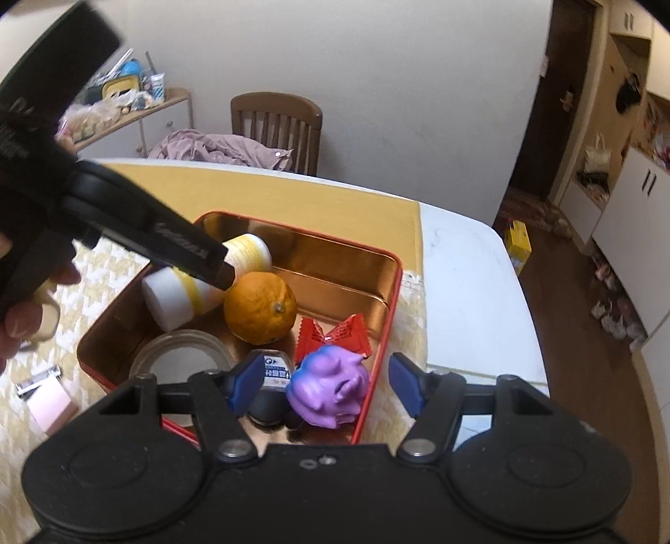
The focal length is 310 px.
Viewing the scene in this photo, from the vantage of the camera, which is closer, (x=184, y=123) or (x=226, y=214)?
(x=226, y=214)

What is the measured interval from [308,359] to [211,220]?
16.9cm

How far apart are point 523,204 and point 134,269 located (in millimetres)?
2754

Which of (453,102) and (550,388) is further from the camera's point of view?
(550,388)

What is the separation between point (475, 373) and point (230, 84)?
122.5cm

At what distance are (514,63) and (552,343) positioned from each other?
122.5 cm

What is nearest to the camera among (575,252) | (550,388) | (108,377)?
(108,377)

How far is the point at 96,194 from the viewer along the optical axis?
82mm

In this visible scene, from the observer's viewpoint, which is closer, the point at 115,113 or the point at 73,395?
the point at 73,395

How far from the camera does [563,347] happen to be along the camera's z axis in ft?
3.884

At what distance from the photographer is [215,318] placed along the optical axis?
0.246 metres

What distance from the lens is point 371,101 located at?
3.086 ft

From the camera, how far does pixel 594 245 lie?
1739 millimetres

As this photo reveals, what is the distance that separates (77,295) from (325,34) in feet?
3.424

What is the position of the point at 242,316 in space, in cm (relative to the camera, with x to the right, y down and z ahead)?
(-5.9, 2.1, 20.9)

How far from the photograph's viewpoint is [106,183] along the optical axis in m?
0.083

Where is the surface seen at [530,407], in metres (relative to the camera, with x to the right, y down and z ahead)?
(0.058, 0.035, 0.070)

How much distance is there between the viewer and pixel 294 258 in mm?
278

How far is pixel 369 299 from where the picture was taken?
275 mm

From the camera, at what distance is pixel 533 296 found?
142.8 centimetres

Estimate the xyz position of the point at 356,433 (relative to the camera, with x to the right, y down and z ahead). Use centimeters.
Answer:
(1.4, 7.1, 13.8)

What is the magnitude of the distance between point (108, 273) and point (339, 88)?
0.970 meters

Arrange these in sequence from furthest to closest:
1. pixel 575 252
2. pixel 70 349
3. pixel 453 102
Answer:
pixel 575 252, pixel 453 102, pixel 70 349
